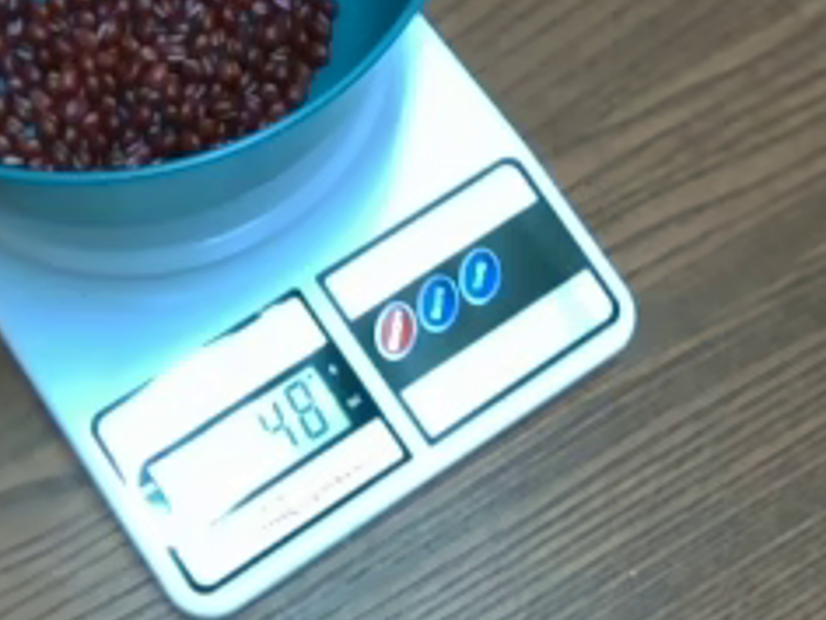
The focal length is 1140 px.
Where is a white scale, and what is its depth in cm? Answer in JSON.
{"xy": [281, 359], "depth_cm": 31.0}
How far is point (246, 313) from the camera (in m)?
0.31
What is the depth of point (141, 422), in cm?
30.5
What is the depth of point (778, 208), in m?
0.34
